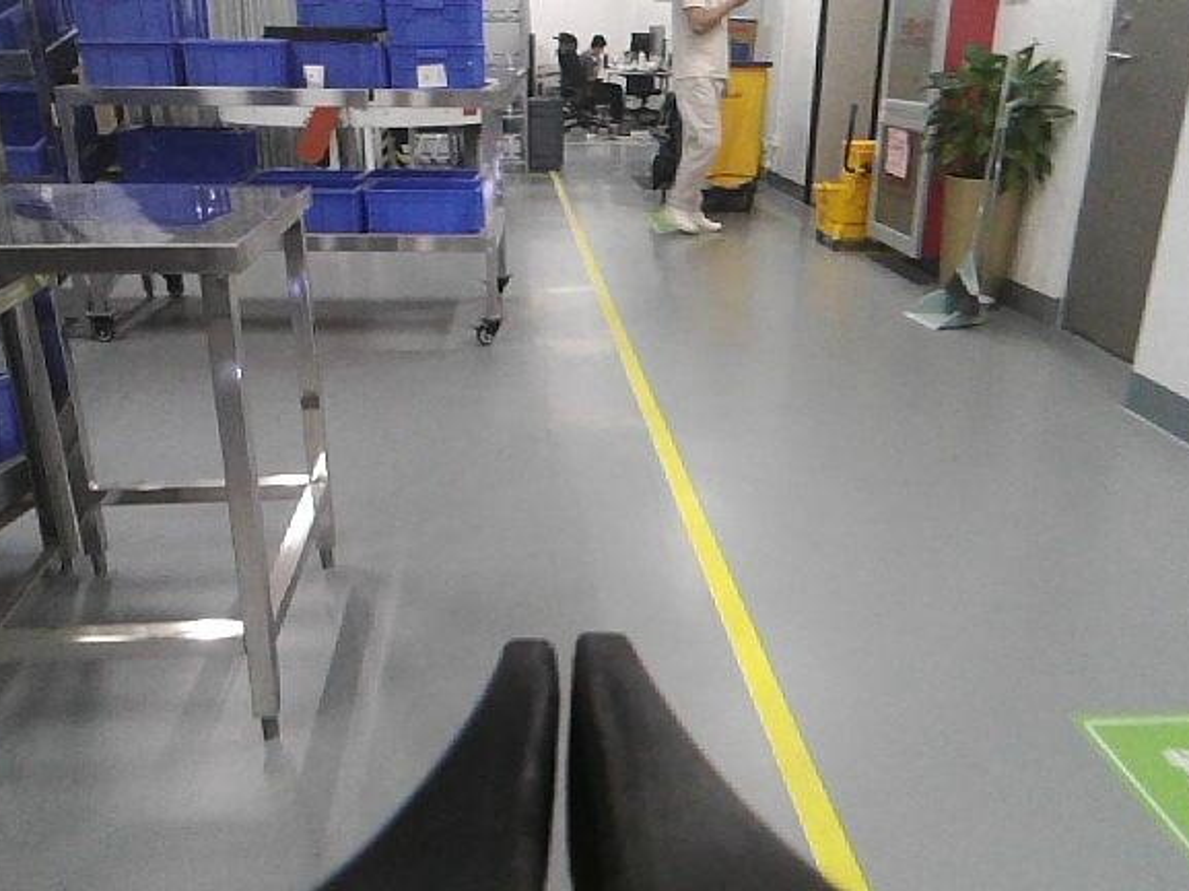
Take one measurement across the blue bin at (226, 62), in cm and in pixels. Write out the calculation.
Real size ≈ 35.6 cm
Opposite edges: (186, 62), (289, 62)
Size in the image = 289 - 186 = 103 px
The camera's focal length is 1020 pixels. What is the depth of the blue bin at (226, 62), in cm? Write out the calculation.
Distance from the camera = focal length × real size / size in the image = 1020 × 35.6 / 103 = 352.5 cm
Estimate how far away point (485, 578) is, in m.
2.13
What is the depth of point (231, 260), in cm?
134.7
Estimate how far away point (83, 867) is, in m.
1.38
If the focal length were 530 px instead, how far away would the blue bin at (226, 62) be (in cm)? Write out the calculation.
Distance from the camera = focal length × real size / size in the image = 530 × 35.6 / 103 = 183.2 cm
